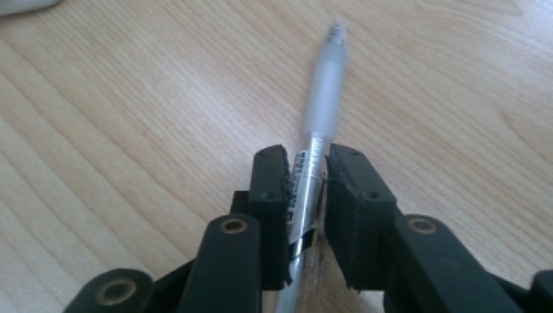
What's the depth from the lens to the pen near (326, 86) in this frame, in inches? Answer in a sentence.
The pen near (326, 86) has a depth from the camera of 4.7 inches.
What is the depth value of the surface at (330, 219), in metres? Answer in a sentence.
Looking through the camera, the surface at (330, 219) is about 0.087 metres away.
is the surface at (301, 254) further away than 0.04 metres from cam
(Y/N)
Y
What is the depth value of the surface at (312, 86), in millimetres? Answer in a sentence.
Looking through the camera, the surface at (312, 86) is about 122 millimetres away.
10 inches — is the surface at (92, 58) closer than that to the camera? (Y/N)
Y
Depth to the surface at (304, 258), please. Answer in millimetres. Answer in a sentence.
Relative to the camera, the surface at (304, 258) sits at a depth of 85 millimetres.
